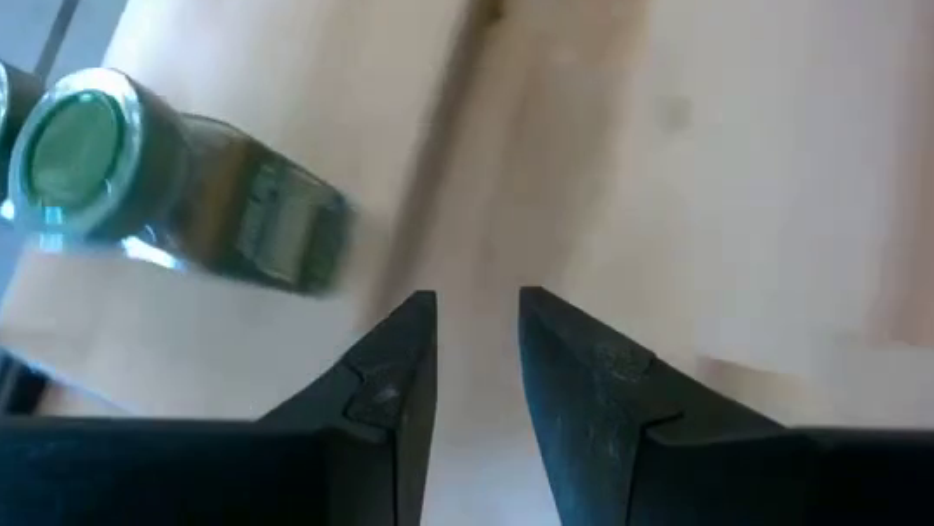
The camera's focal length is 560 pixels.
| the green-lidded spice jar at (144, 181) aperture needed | 40 mm |
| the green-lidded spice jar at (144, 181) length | 106 mm |
